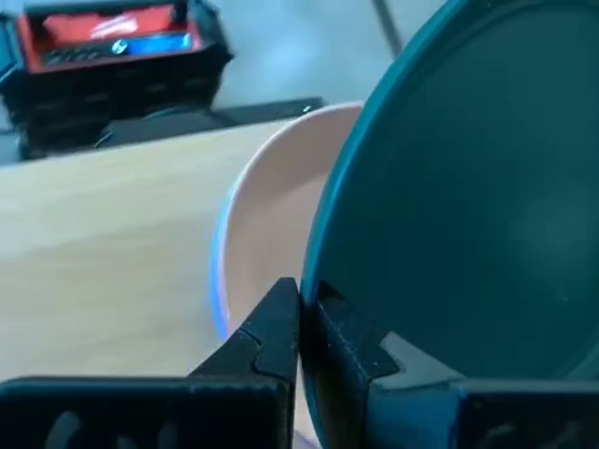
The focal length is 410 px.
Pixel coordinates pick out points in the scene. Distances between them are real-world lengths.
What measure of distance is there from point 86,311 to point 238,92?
125.0cm

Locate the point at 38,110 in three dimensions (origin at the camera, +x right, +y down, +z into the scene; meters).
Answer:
(-0.600, -0.262, 0.880)

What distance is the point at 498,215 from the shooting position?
137 millimetres

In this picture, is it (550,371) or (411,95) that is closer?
(411,95)

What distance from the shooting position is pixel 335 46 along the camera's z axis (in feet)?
5.07

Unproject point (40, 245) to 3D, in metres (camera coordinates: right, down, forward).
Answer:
(-0.134, 0.011, 0.198)

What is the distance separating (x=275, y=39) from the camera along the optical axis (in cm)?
145.8

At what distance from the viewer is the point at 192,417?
3.4cm

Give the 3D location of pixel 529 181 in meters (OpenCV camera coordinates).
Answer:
(0.075, -0.014, 0.138)

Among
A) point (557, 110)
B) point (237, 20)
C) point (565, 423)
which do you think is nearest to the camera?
point (565, 423)

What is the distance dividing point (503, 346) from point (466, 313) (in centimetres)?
2.4

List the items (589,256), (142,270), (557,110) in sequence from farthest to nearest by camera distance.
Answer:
1. (142,270)
2. (589,256)
3. (557,110)

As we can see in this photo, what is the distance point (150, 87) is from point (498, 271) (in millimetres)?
967

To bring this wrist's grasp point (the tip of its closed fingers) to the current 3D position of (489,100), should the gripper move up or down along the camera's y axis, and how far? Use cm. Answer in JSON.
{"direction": "up", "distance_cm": 5.6}

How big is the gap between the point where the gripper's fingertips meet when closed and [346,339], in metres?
0.04

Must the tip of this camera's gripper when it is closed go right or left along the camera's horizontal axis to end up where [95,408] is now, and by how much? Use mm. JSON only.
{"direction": "left", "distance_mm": 19}

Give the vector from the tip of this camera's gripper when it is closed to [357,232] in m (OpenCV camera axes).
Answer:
(0.014, -0.018, 0.006)

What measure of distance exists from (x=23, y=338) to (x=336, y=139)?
0.21 metres

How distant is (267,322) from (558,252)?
0.12 metres

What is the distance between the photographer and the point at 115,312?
0.20 metres

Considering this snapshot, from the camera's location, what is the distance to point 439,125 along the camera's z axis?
4.64 inches

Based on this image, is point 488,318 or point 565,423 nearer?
point 565,423

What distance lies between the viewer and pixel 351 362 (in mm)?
67

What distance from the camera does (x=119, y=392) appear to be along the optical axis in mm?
33

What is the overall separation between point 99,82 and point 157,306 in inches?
33.11

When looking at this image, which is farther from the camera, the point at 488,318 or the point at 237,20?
the point at 237,20

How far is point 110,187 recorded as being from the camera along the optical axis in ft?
0.71
